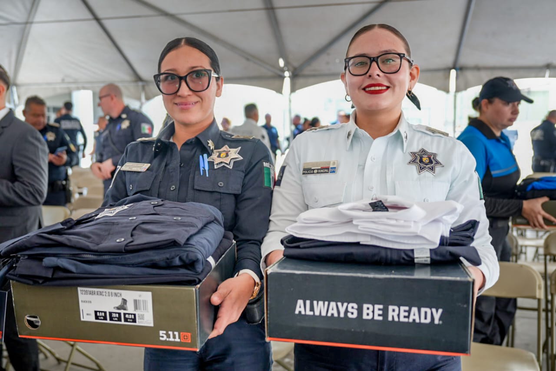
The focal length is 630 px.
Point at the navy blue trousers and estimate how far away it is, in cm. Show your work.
Location: (369, 360)
Edges: (295, 357), (460, 363)
Size in pixels = sqrt((460 - 295)^2 + (363 - 357)^2) = 165 px
True size: about 33.0 cm
Distance = focal length * true size / size in pixels = 630 * 33.0 / 165 = 126.0 cm
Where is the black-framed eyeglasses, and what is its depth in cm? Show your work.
Location: (380, 60)
Edges: (343, 66), (412, 60)
Size in pixels = sqrt((412 - 343)^2 + (66 - 60)^2) = 69 px
True size: about 14.6 cm
Distance = focal length * true size / size in pixels = 630 * 14.6 / 69 = 133.3 cm
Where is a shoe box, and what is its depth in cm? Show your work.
Location: (123, 312)
Edges: (16, 317), (214, 307)
Size in pixels = sqrt((214 - 16)^2 + (317 - 307)^2) = 198 px
True size: about 35.1 cm
Distance = focal length * true size / size in pixels = 630 * 35.1 / 198 = 111.7 cm
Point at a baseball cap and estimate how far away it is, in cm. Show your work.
Location: (502, 90)
Edges: (481, 88), (532, 99)
Size in pixels = sqrt((532 - 481)^2 + (99 - 88)^2) = 52 px
True size: about 20.2 cm
Distance = focal length * true size / size in pixels = 630 * 20.2 / 52 = 244.7 cm
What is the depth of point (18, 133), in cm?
206.8
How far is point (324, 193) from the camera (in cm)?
135.9
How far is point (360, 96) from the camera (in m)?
1.34
